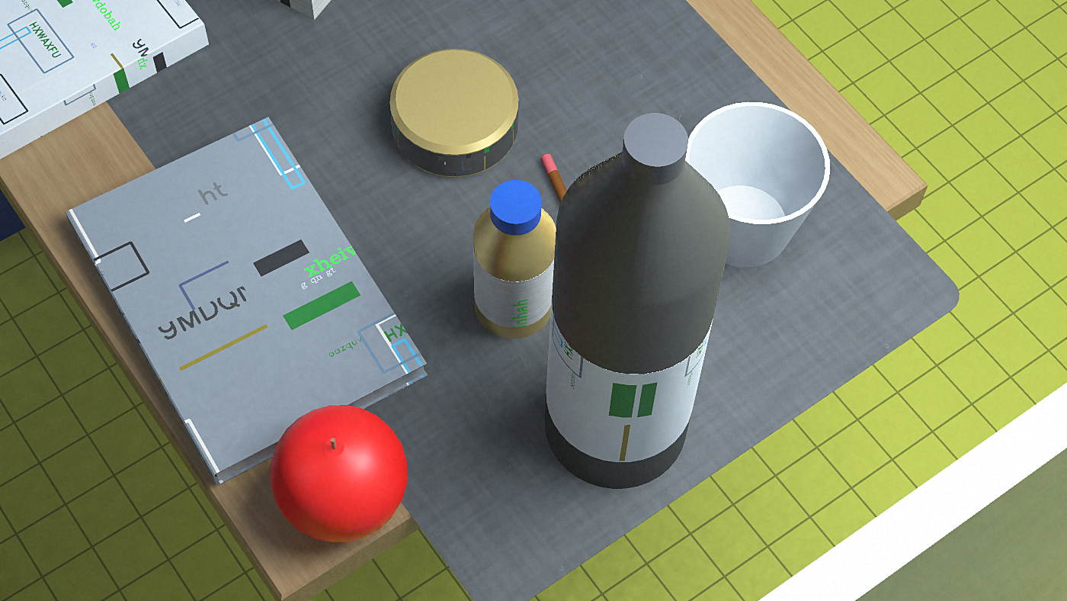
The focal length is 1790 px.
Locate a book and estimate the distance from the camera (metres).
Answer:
(244, 296), 1.121 metres

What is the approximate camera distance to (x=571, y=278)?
35.22 inches

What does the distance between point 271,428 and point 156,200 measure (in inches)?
7.16

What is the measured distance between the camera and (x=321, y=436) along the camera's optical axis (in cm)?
101.5

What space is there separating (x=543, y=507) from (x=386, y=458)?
0.111 m

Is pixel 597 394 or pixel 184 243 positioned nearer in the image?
pixel 597 394

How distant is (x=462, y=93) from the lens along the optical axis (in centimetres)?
117.7

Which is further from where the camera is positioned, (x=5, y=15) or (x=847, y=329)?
(x=5, y=15)

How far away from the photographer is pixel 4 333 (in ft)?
6.296

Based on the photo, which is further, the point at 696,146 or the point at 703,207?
the point at 696,146

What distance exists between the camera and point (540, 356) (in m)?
1.124

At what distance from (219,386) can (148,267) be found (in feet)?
0.321

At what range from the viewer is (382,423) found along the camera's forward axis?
1036mm

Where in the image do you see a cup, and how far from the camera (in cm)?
(760, 175), 117.3 cm

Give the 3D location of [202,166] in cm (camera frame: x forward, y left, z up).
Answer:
(116.7, 21.6, 8.7)

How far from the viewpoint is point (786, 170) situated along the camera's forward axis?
1.156 meters

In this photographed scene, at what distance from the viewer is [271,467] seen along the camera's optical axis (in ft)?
3.385

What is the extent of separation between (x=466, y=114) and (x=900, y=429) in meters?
0.875

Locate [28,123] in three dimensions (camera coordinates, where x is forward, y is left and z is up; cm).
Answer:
(117.7, 33.3, 11.7)
